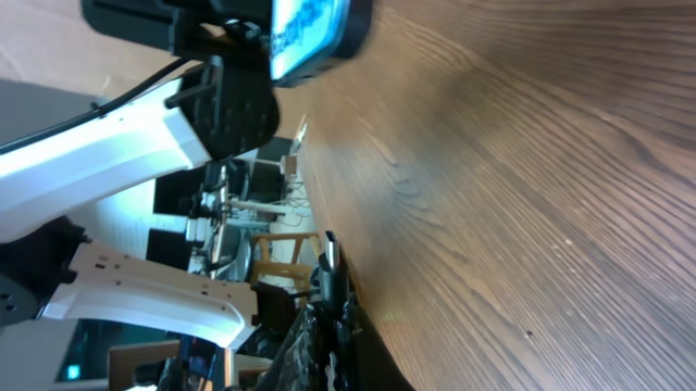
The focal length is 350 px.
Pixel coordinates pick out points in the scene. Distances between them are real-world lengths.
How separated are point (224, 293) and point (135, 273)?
9.4 centimetres

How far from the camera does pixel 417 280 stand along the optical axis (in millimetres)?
400

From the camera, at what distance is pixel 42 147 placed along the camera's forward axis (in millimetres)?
246

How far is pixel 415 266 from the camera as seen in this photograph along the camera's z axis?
405mm

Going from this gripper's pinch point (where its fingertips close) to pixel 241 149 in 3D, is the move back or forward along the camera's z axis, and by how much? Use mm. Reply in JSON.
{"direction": "forward", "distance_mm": 164}

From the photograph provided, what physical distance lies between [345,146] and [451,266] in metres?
0.345

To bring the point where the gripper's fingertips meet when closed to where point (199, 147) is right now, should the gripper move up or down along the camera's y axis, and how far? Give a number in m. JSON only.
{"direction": "up", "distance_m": 0.069}

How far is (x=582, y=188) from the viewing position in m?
0.244

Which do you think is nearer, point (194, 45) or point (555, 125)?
point (194, 45)

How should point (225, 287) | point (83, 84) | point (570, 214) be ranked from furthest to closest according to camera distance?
point (83, 84) > point (225, 287) > point (570, 214)

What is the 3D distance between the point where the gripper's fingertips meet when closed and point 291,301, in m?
0.374

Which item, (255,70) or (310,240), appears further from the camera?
(310,240)

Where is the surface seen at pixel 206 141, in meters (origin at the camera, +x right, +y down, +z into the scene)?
(-0.100, -0.037, 0.252)

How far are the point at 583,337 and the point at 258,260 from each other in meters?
1.909

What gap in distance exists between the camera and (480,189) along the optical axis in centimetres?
33.1

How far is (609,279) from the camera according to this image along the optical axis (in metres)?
0.221

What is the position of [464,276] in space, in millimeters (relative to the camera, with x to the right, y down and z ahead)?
(114, 78, 334)

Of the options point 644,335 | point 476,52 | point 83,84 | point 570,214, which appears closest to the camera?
point 644,335

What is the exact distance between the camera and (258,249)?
207.2cm

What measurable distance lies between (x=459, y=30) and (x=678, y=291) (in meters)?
0.310

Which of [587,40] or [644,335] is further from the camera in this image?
[587,40]

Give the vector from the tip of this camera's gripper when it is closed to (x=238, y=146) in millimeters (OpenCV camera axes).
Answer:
(-77, -70, 162)

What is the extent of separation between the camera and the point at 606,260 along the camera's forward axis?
22.4 centimetres

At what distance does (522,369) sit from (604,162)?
16.3cm

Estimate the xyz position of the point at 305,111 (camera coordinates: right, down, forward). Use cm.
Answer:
(-10.3, -21.2, 90.8)

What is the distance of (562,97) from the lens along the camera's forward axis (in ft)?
0.873

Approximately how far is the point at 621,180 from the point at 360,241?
1.177ft
